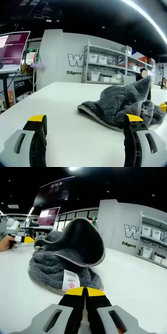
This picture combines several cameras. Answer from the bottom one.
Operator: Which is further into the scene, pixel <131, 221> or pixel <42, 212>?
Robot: pixel <131, 221>
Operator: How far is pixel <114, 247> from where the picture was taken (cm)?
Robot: 252 cm
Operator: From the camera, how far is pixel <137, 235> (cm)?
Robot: 197 cm
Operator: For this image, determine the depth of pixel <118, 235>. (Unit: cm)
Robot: 241 cm
